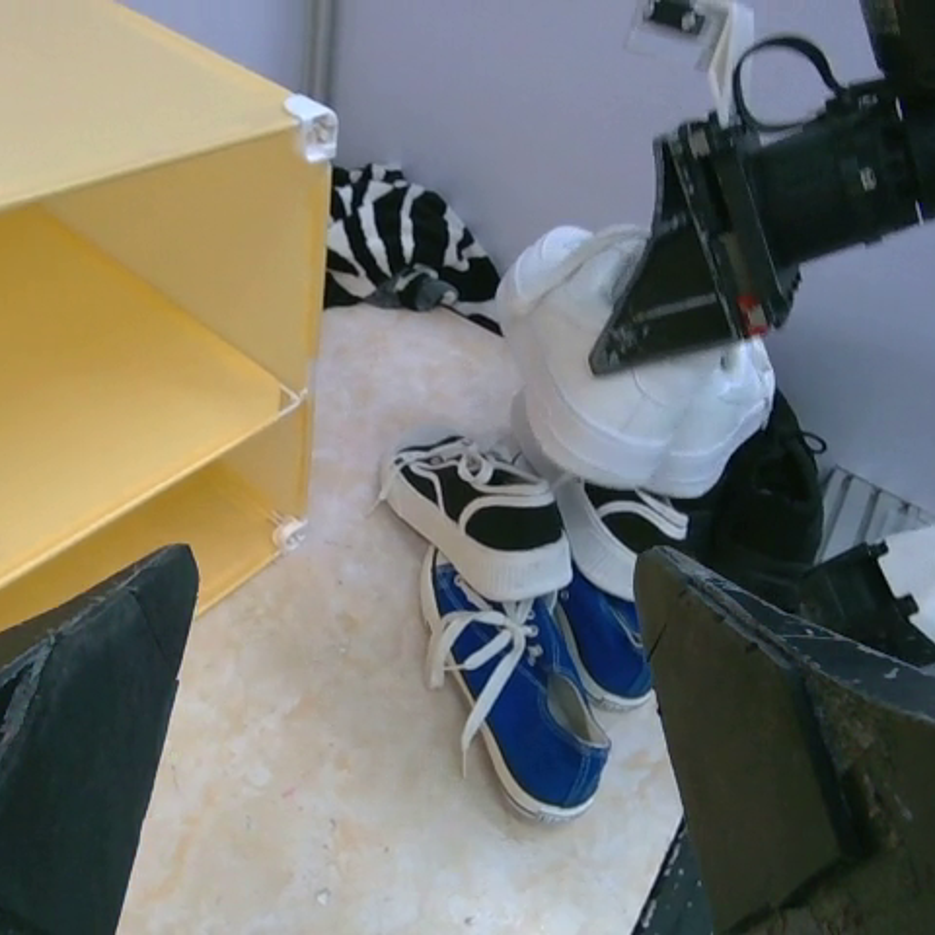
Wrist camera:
With respect to the black-and-white shoe at (x=476, y=505), does a leftward slide of the gripper in the camera image move it toward it or away from it?
Away from it.
Viewed upside down, would the black-and-white shoe at (x=476, y=505) look lower in the photo than the blue sneaker at (x=503, y=651)?
Yes.
